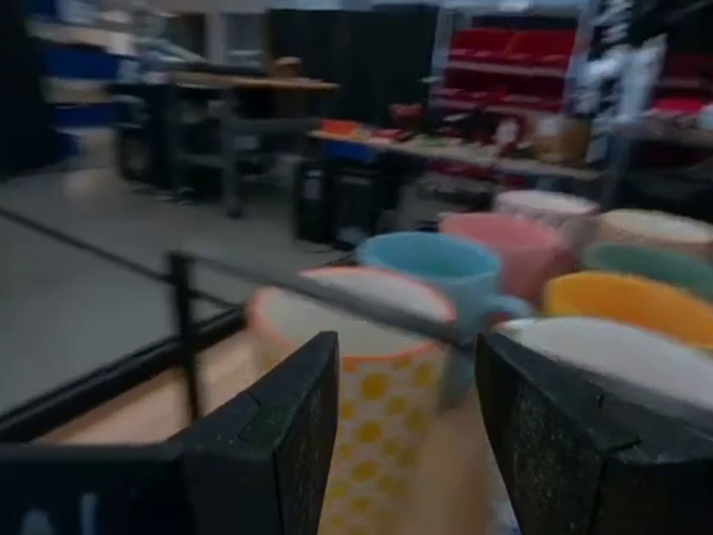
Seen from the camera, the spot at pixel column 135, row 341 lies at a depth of 198.0 cm.
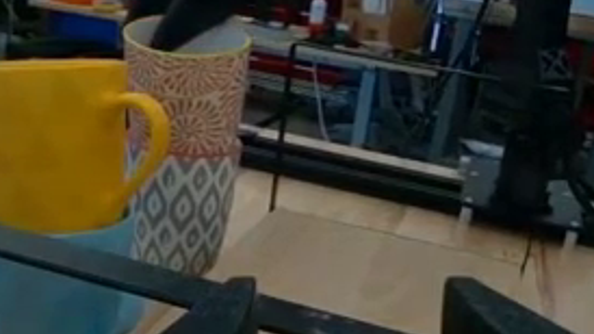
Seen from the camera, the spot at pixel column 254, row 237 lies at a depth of 61.2 cm.
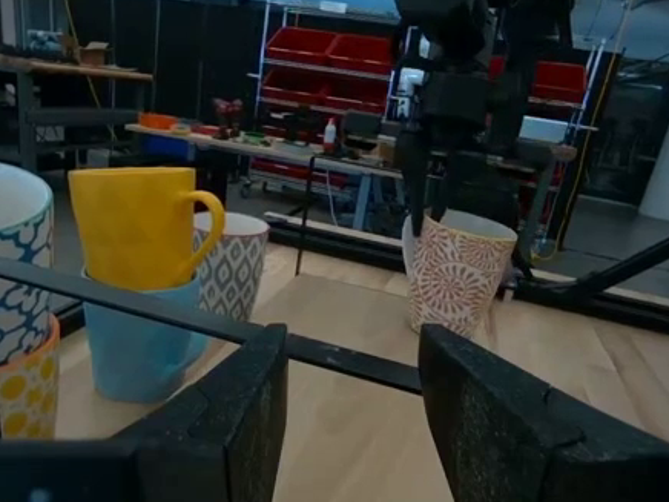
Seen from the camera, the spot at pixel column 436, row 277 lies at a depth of 44.5 cm.
